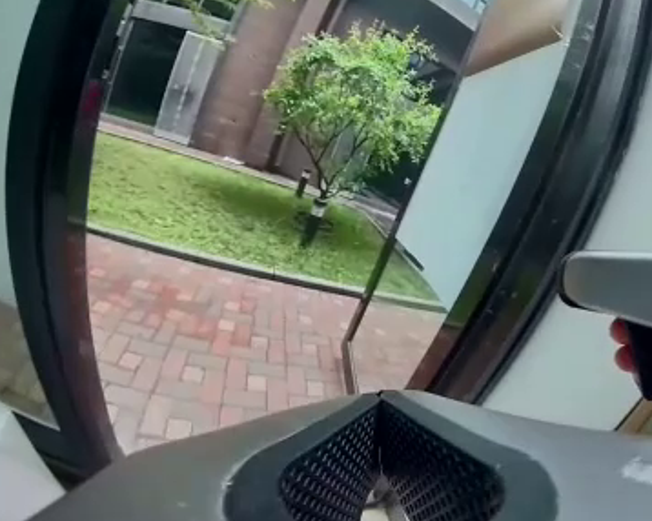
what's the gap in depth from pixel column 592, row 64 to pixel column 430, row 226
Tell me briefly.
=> Around 63 cm deeper.
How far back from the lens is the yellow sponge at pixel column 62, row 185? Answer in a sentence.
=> The camera can't see the yellow sponge from here.
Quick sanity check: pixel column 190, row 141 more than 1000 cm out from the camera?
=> no
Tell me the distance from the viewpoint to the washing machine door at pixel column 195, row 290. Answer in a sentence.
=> I can't tell, because I don't see any washing machine door.
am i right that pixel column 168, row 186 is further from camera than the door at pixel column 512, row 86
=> yes
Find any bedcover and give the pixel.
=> I can't spot any bedcover.
